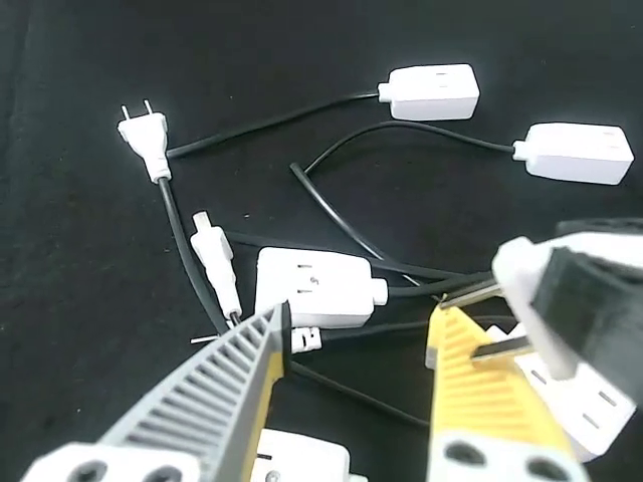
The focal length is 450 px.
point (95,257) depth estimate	199 mm
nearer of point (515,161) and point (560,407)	point (560,407)
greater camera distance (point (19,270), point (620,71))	point (620,71)
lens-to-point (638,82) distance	314 mm
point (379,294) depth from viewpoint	191 mm
